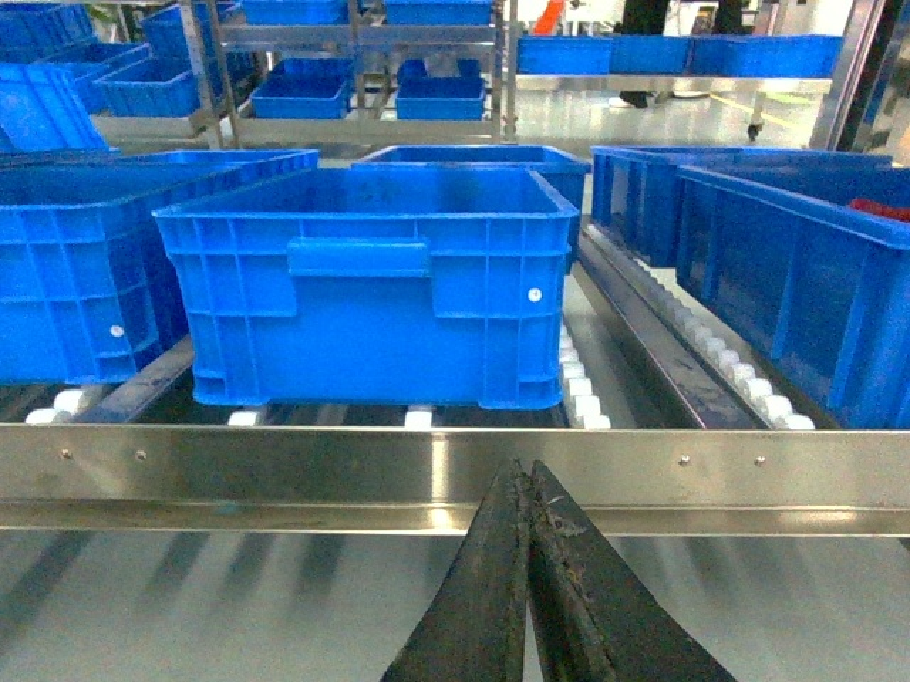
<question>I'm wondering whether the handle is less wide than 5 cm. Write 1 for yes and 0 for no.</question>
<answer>1</answer>
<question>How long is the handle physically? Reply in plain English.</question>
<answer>I'd say 10.1 cm.</answer>
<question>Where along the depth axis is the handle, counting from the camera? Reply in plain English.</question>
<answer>Somewhere near 41.0 cm.</answer>
